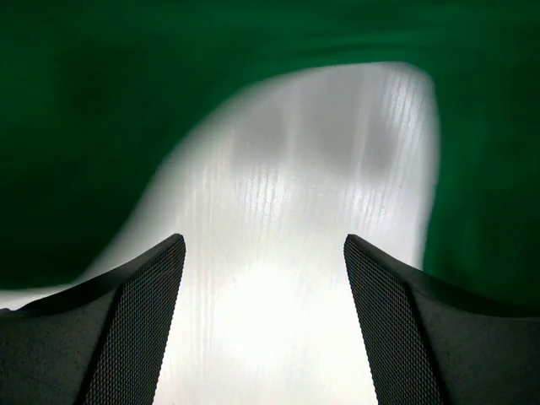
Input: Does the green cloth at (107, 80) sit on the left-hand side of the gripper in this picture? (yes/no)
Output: Yes
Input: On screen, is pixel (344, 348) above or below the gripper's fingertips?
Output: Below
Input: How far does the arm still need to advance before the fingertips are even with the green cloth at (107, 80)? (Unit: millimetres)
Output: 74
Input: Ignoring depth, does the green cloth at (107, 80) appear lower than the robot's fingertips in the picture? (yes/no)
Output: No
